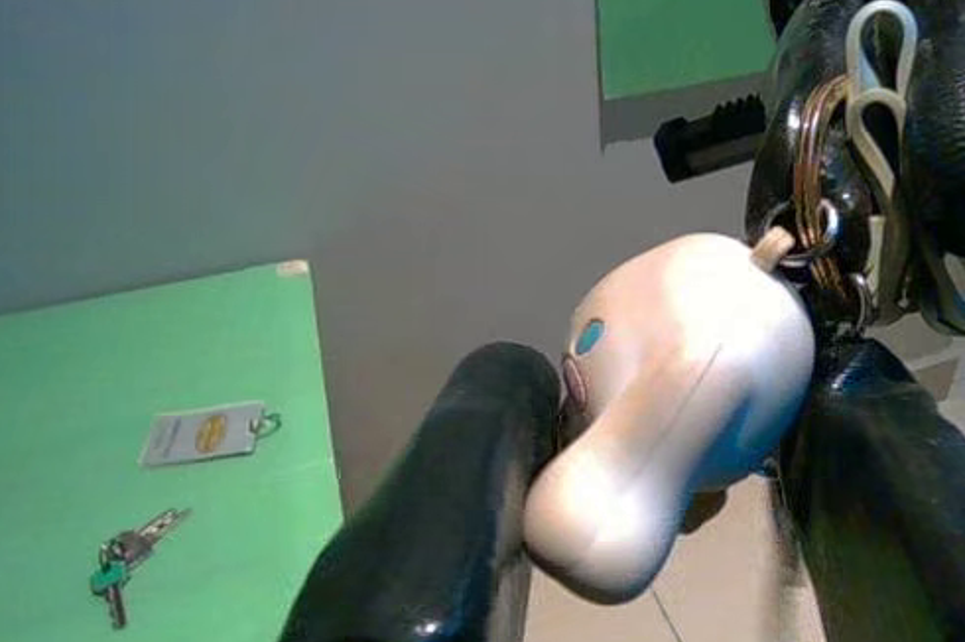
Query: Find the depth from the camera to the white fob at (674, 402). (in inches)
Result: ~3.1 inches.
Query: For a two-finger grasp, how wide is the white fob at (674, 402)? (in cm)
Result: ~2.5 centimetres.
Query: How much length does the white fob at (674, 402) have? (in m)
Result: ~0.037 metres.
